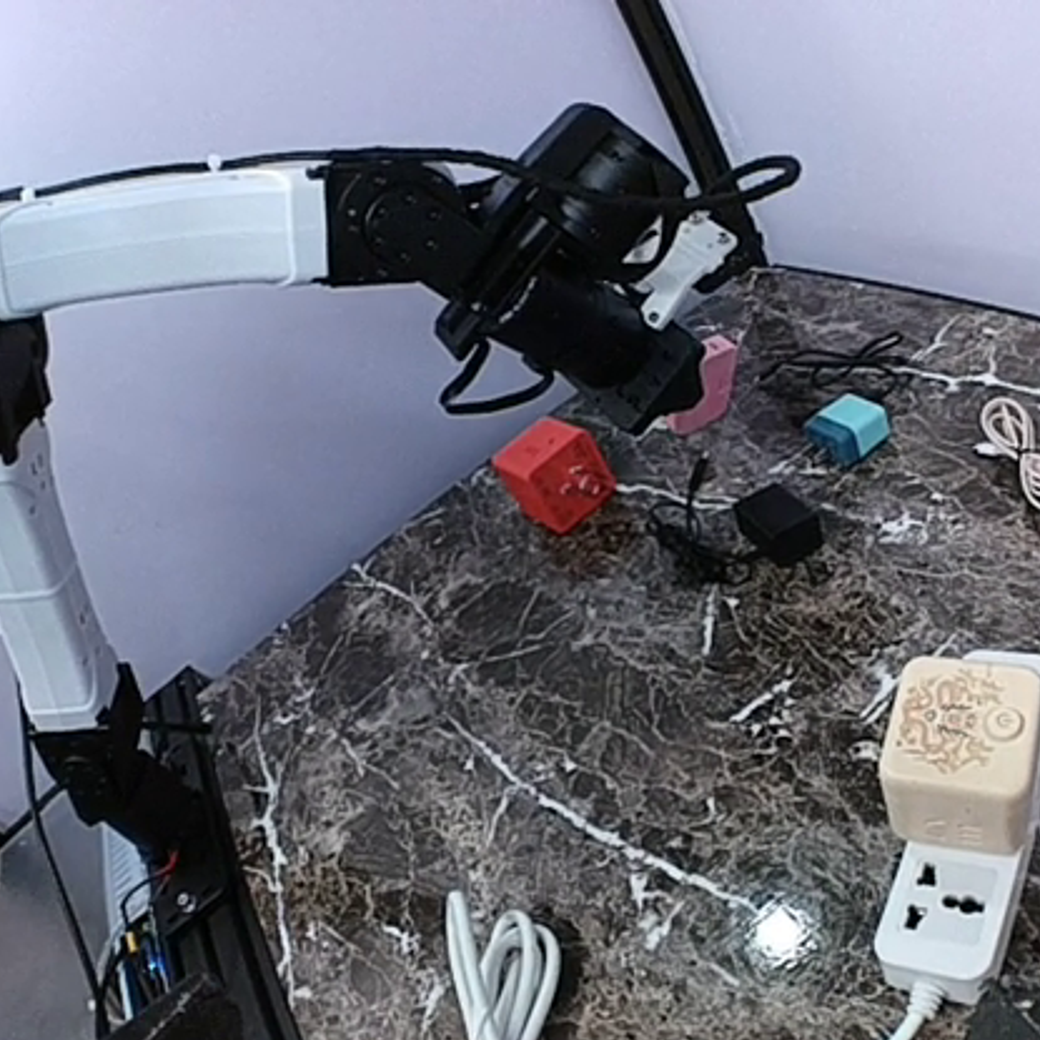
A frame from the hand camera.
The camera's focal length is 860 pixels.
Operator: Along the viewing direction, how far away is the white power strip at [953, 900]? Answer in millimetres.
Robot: roughly 305 mm
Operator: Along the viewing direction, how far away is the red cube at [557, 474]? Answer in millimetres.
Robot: roughly 624 mm
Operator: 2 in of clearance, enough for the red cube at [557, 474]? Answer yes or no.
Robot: no
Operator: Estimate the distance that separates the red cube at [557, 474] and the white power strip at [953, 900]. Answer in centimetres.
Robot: roughly 42 cm
